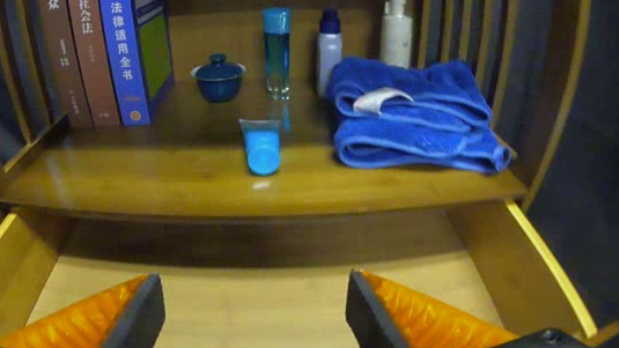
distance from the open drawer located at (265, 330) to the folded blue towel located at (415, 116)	26.9 cm
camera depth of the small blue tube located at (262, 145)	36.2 cm
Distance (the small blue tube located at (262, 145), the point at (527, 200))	27.2 cm
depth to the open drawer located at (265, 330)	33.2 cm
